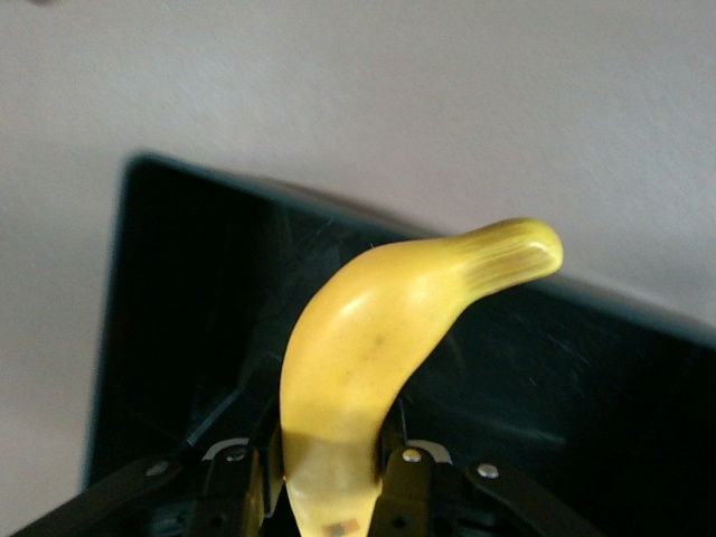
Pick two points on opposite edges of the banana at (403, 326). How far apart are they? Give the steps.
Actual size ≈ 9.9 cm
Edge pixels: (288, 487), (472, 231)
Apparent size = √((472 − 288)² + (487 − 231)²) = 315 px
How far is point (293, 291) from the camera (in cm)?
29.8
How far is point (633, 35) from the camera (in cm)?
22.7
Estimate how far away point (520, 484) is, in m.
0.10
